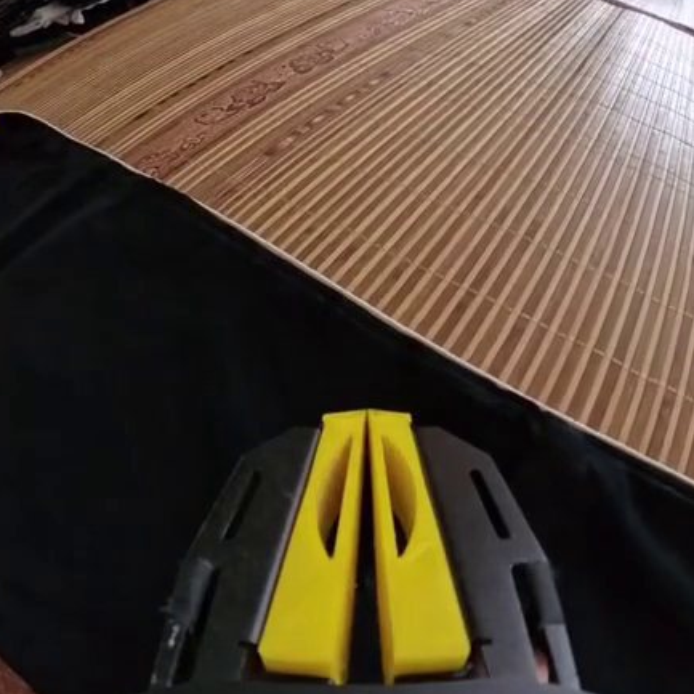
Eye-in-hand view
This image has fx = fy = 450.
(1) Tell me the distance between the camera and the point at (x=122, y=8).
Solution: That's 95.5 cm.
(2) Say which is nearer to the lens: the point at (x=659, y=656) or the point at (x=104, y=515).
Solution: the point at (x=659, y=656)
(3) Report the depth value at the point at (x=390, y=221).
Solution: Somewhere near 36.9 cm.
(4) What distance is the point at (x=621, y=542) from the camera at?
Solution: Depth: 19.7 cm.
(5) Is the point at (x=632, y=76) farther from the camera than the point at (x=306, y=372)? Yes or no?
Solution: yes
